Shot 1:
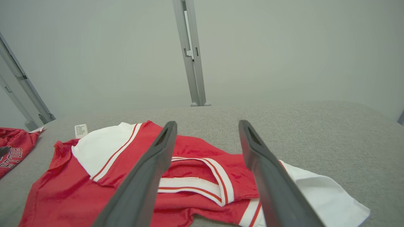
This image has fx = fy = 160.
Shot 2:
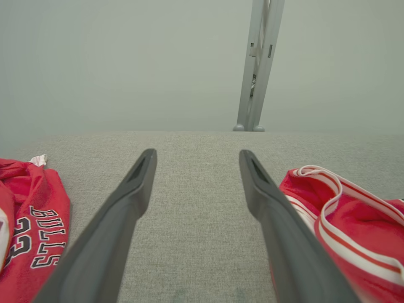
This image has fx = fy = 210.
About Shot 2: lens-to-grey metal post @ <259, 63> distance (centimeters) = 61.2
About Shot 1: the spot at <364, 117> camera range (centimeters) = 33.8
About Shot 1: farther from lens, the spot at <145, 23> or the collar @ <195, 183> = spot at <145, 23>
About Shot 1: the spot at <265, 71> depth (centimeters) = 65.9
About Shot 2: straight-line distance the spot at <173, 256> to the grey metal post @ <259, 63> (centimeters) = 58.9
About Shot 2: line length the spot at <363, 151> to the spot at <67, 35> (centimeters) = 75.6
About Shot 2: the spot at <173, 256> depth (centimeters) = 18.9
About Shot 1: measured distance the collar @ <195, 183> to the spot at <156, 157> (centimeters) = 16.3
